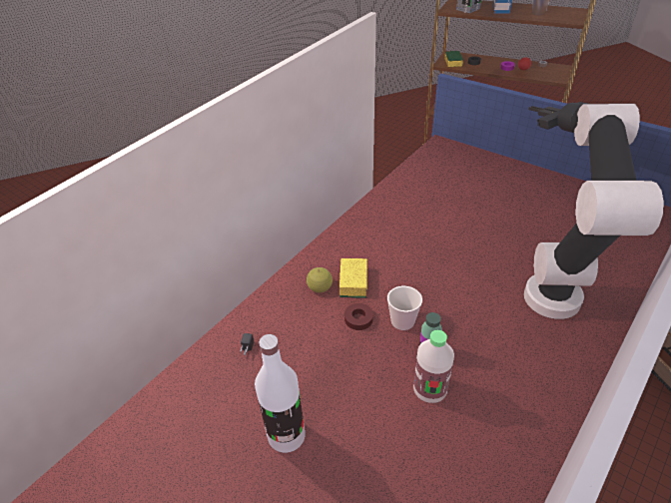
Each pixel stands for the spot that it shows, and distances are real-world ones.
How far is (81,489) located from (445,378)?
0.732 metres

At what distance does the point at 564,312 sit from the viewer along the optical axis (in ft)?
4.021

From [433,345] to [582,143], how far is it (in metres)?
0.636

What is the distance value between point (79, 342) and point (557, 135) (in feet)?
4.766

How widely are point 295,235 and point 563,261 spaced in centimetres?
97.8

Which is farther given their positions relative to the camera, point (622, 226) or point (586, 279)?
point (586, 279)

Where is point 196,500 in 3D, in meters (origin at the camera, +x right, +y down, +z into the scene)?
(-0.257, 0.460, 0.952)

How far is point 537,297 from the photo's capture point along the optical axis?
1.247 metres

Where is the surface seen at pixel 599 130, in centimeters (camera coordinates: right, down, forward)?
(56.5, -26.1, 117.3)

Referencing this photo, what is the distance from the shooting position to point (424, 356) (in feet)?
3.337

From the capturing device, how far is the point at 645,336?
0.602 metres

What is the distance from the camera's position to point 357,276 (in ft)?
4.289

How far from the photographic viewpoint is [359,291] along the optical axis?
4.242 feet

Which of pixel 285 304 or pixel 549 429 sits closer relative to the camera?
pixel 549 429

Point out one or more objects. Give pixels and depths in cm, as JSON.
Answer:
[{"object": "sponge", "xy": [353, 277], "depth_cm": 130.5}, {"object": "cup", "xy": [403, 302], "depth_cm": 125.0}, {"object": "bottle", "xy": [433, 368], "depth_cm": 101.2}]

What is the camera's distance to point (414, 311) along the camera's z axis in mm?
1180

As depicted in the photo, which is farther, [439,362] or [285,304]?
[285,304]

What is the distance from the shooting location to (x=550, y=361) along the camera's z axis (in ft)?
3.805
